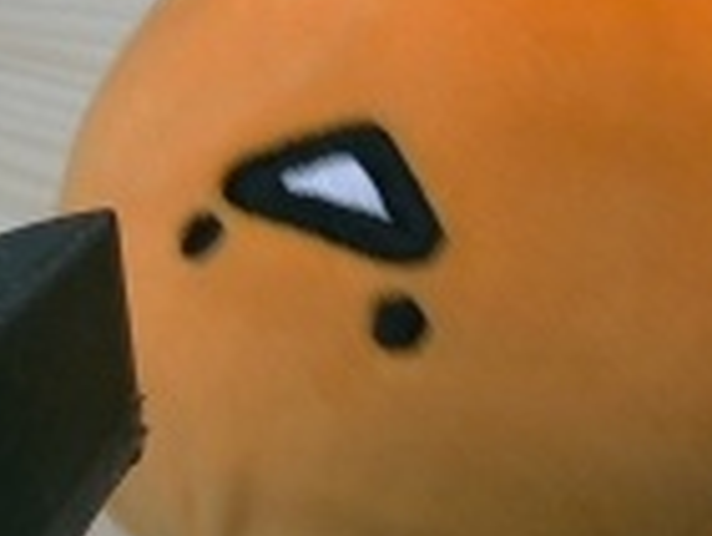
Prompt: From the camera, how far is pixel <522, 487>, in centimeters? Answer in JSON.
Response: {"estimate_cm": 13.1}

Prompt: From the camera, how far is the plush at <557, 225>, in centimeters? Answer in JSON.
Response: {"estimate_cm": 12.8}

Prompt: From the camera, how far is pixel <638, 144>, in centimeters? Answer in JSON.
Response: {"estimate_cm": 12.6}

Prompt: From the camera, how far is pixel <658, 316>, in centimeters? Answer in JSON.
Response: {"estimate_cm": 12.6}

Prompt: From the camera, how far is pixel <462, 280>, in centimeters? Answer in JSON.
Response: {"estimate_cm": 13.0}

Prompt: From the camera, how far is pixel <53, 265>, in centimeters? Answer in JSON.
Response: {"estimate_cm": 8.1}

